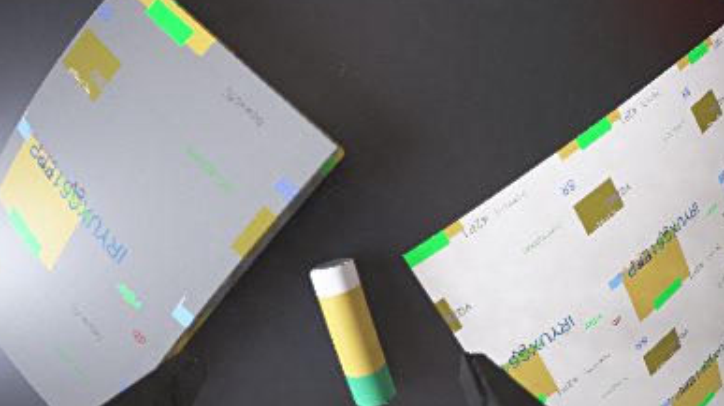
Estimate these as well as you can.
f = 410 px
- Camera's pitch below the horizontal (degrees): 88 deg
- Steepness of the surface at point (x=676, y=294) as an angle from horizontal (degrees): 0 deg
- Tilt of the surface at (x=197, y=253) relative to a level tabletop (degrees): 0 deg
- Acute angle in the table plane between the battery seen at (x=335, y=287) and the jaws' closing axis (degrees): 74 deg
